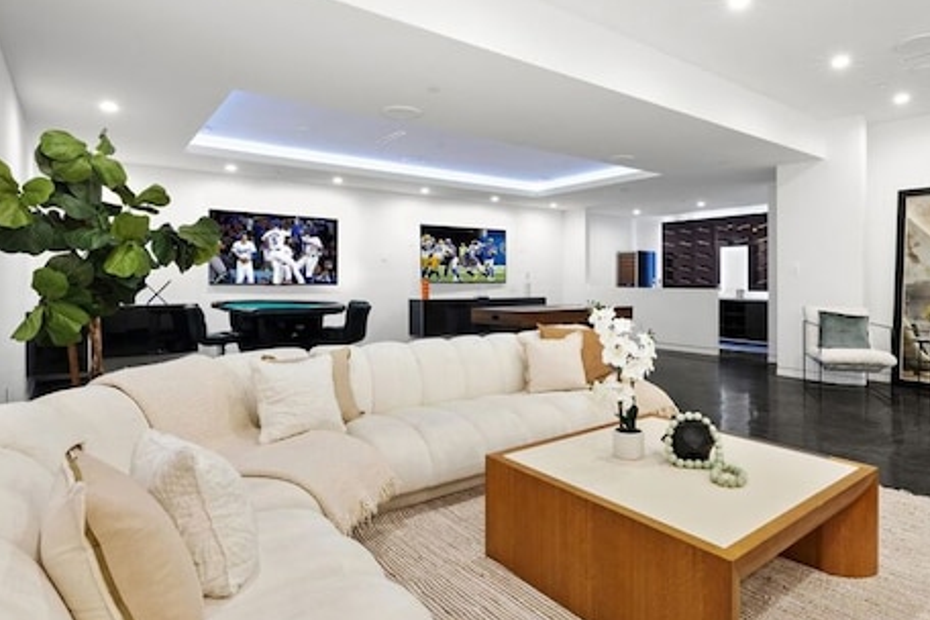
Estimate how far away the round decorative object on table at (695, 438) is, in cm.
230.9
